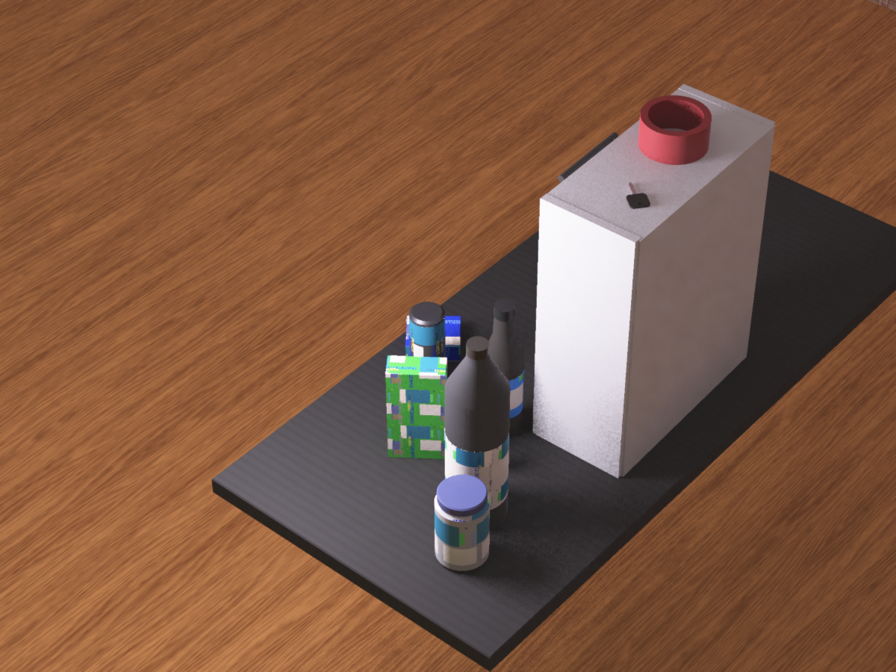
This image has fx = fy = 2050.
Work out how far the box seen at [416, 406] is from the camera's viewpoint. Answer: Roughly 2.90 m
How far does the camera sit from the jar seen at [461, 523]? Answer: Roughly 2.73 m
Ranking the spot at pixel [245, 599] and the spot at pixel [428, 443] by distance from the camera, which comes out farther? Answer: The spot at pixel [245, 599]
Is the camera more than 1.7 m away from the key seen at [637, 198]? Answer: Yes
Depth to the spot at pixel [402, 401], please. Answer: Roughly 2.90 m
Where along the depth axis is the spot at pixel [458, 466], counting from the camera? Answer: Roughly 2.78 m
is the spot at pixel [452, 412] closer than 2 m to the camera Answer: No
